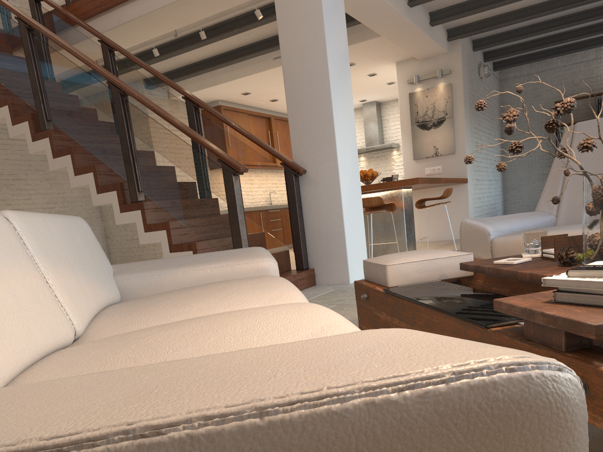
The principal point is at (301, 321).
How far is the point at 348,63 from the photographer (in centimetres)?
459

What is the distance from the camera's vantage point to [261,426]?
0.34 metres

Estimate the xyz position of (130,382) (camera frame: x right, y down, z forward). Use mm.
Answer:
(-169, 60, 507)

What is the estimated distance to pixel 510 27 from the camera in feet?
25.3

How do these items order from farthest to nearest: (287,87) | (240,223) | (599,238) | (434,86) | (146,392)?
(434,86) → (287,87) → (240,223) → (599,238) → (146,392)

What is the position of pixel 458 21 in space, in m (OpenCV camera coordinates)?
(2.19, -4.20, 7.17)

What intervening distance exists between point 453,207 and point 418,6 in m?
2.88

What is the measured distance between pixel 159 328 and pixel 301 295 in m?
0.52

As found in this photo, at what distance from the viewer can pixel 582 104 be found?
9700 mm

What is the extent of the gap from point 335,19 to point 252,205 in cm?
173

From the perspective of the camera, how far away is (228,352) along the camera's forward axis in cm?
64

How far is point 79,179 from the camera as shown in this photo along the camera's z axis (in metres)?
4.61

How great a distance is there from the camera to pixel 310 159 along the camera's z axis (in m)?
4.54

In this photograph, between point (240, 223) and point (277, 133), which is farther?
point (277, 133)

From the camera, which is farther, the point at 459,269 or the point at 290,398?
the point at 459,269

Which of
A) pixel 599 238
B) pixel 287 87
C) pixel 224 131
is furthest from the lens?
pixel 224 131

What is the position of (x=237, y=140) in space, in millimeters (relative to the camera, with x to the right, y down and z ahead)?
(-597, -1696, 4799)

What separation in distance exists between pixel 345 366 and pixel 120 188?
175 inches

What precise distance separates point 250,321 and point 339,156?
12.1 feet

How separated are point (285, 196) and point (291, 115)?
70 centimetres

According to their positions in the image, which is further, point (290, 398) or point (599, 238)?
point (599, 238)

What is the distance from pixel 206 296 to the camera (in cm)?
165

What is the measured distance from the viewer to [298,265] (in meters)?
4.74
